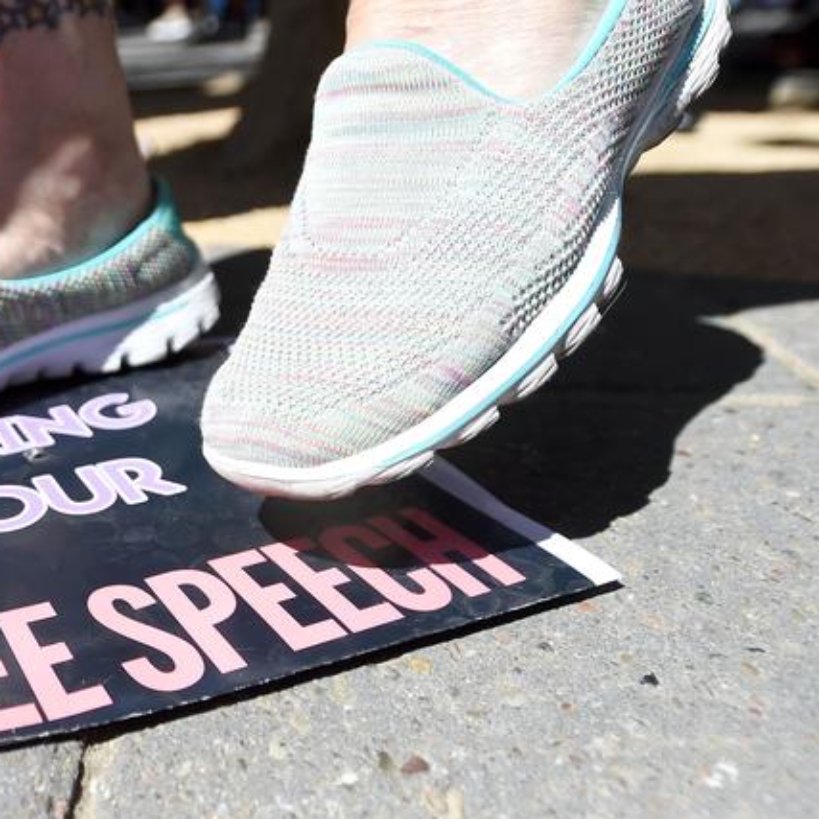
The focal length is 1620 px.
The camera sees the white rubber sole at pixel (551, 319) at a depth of 0.608 metres.
